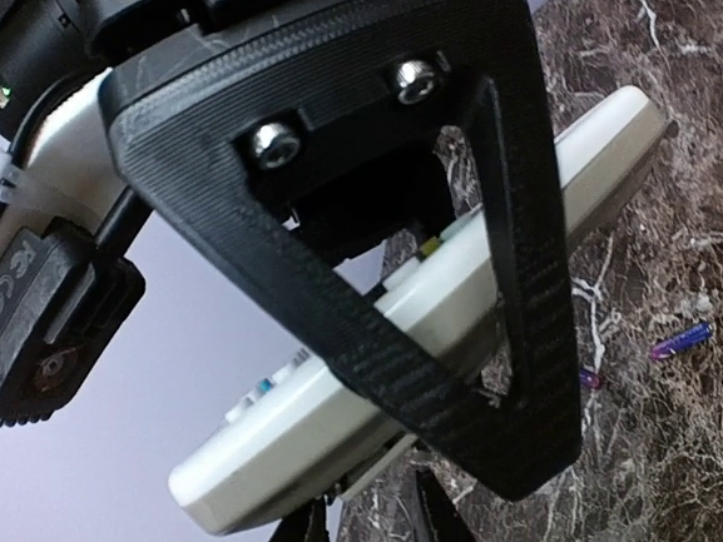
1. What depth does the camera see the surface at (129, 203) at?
The depth is 8.8 cm.
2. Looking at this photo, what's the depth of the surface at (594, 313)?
About 28.3 cm.
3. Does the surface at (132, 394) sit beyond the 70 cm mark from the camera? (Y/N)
N
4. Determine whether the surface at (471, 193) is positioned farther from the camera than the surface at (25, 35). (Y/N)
Y
